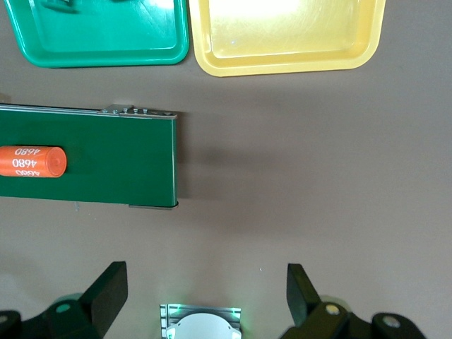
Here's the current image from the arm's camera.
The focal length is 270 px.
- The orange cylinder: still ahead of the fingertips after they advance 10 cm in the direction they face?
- yes
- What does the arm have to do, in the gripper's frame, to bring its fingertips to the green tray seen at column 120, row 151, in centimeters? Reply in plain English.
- 15.2 cm left, 5.9 cm up and 26.5 cm forward in the gripper frame.
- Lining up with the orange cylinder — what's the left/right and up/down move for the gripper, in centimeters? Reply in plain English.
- 26.6 cm left and 4.6 cm up.
